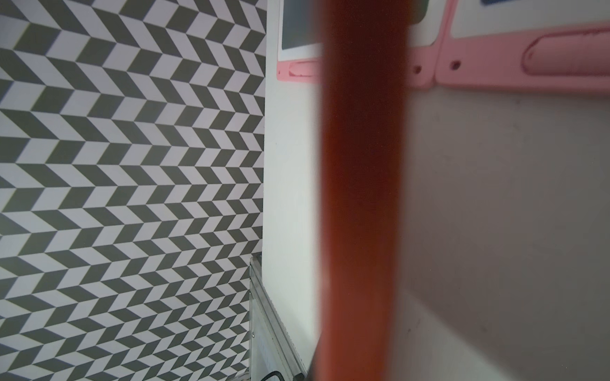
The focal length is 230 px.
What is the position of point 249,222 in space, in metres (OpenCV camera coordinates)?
(-0.092, 0.052, 0.403)

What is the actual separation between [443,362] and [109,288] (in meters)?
0.409

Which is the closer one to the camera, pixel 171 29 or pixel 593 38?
pixel 593 38

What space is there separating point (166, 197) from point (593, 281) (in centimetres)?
37.7

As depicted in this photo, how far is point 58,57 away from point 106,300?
278mm

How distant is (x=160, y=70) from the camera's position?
282 mm

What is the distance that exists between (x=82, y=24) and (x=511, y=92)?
0.347 m

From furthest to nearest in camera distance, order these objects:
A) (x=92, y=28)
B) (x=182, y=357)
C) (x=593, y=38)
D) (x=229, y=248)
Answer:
1. (x=229, y=248)
2. (x=92, y=28)
3. (x=182, y=357)
4. (x=593, y=38)

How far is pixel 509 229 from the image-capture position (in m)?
0.079

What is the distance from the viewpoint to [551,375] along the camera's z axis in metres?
0.072

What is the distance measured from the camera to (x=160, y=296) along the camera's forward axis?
368 millimetres

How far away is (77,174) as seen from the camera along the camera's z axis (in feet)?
0.904

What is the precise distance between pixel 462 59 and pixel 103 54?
0.324m

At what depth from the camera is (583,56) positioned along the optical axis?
6.1cm

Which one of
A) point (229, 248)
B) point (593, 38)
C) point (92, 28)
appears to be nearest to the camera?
point (593, 38)

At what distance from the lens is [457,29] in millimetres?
86

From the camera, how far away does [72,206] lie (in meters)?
0.282

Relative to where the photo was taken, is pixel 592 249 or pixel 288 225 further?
pixel 288 225

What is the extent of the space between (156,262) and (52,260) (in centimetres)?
10.3

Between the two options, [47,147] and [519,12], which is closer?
[519,12]

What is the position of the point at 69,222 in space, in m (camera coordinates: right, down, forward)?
(-0.272, 0.035, 0.285)

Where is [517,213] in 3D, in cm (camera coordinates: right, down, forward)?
(7.5, 0.7, 7.8)

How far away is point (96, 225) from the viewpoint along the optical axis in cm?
29.9
